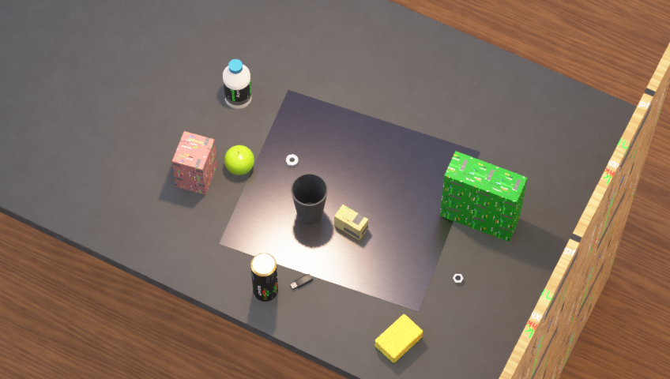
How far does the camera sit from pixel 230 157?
398.9 centimetres

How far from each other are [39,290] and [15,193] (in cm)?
87.8

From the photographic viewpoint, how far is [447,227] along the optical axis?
3.972 metres

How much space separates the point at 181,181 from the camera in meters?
3.985

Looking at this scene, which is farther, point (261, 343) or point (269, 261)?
point (261, 343)

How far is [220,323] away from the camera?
189.07 inches

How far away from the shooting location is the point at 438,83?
4.141 metres

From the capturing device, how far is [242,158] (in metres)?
3.984

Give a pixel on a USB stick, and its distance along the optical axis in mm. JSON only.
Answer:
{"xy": [302, 281], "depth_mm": 3904}

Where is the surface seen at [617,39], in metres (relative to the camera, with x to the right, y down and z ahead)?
(0.795, -0.421, 5.209)

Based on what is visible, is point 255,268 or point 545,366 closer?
point 255,268

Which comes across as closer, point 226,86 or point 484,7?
point 226,86

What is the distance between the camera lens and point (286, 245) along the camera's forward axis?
3.952 metres

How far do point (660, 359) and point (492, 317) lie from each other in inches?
40.57

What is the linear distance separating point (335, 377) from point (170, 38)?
105.2cm

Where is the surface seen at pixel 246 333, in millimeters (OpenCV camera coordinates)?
(-228, 373, 4789)

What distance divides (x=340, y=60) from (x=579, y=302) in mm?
786

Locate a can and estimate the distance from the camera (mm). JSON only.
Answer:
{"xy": [264, 277], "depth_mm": 3780}

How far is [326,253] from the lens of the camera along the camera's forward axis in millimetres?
3943
